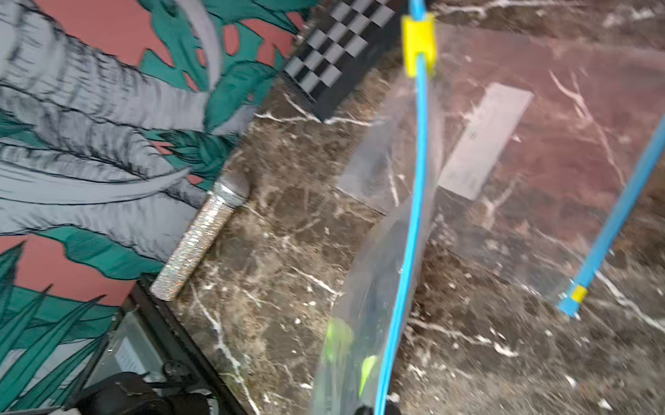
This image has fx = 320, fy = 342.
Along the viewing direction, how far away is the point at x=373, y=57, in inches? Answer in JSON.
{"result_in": 19.7}
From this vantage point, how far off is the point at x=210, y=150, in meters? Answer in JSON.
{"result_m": 0.665}
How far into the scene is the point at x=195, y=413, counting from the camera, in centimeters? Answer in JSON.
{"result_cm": 41.1}
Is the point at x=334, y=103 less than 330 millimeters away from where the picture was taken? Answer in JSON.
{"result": false}
